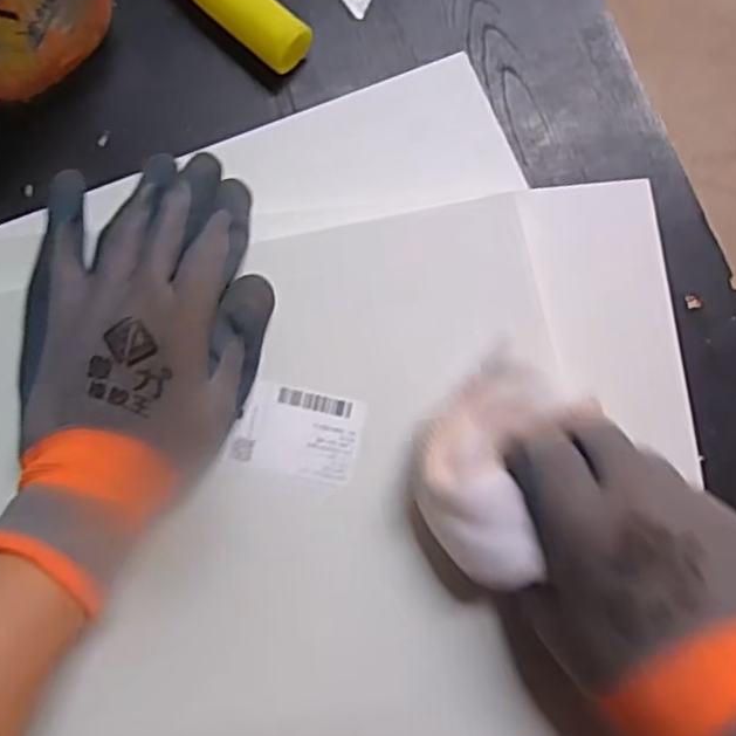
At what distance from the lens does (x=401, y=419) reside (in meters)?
0.34

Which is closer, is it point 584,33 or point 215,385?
point 215,385

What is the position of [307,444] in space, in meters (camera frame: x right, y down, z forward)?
(-0.029, 0.035, 0.340)

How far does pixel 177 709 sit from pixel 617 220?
318 mm

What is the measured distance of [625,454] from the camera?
0.996 feet

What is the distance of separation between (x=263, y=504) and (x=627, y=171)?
0.28m

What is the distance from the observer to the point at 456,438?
322mm

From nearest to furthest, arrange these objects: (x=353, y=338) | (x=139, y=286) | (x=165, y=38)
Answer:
(x=139, y=286) → (x=353, y=338) → (x=165, y=38)

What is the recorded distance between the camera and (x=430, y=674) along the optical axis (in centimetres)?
34.1

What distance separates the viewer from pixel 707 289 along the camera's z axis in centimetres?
42.5

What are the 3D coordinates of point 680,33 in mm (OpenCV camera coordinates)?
(566, -610, 1344)

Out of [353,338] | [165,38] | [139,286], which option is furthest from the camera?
[165,38]

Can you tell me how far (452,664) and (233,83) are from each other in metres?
0.33

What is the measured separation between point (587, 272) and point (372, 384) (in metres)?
0.12

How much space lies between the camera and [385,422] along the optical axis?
34.4 cm

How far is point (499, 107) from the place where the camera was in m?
0.43

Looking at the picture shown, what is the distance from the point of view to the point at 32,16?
344mm

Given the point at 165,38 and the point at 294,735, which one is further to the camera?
the point at 165,38

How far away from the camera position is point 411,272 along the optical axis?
1.195 ft

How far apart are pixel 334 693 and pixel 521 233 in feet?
0.77

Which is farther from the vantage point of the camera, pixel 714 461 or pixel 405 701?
pixel 714 461

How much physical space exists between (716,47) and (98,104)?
1.30 metres

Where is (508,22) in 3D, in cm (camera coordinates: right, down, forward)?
(8.3, -20.5, 43.3)
